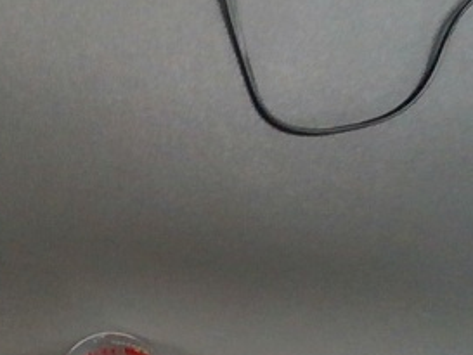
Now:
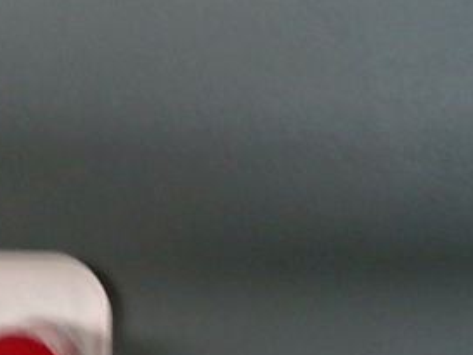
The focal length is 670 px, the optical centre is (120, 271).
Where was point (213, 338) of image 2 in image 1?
out of view
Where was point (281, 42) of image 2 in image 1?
out of view
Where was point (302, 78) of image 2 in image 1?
out of view
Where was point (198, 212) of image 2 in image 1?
out of view
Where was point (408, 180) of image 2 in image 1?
out of view
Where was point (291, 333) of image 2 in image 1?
out of view
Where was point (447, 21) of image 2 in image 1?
out of view
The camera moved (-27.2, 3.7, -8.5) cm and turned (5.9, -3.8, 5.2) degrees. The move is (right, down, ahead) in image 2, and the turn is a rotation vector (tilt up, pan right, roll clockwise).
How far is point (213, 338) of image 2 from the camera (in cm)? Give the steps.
Match in image 1: out of view, so can't triangulate
Depth by eye: about 40.4 cm
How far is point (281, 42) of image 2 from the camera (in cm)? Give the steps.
Match in image 1: out of view, so can't triangulate
Depth by eye: about 40.9 cm
